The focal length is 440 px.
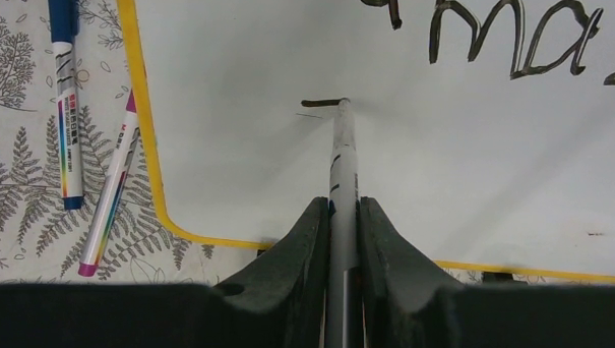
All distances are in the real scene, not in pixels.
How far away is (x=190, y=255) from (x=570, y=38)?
0.24 meters

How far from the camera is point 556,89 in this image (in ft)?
0.55

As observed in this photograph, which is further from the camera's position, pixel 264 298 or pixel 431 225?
pixel 431 225

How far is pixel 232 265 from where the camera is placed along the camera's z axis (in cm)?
28.3

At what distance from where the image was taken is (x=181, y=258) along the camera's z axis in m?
0.28

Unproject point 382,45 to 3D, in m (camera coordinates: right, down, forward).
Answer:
(0.028, -0.047, 0.157)

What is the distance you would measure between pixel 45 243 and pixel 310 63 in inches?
8.28

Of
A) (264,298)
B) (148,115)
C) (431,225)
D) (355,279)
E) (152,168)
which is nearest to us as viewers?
(264,298)

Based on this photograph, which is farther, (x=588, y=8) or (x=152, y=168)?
(x=152, y=168)

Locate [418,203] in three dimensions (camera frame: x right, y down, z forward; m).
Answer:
(0.058, 0.015, 0.224)

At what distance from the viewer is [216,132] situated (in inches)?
7.61

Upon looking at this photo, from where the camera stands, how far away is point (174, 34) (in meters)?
0.16

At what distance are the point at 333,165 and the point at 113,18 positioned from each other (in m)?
0.20

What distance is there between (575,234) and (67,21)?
0.33 m

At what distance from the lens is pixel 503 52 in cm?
15.6

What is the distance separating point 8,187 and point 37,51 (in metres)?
0.08

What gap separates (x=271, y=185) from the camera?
0.718 feet

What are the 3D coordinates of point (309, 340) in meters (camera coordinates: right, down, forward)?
(0.001, 0.028, 0.074)

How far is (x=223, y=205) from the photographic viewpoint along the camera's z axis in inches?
9.12

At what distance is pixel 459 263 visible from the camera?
269 millimetres

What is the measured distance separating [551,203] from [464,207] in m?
0.05

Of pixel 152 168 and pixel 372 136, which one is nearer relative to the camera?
pixel 372 136

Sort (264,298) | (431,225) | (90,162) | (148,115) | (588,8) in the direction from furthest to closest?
(90,162) → (431,225) → (148,115) → (588,8) → (264,298)
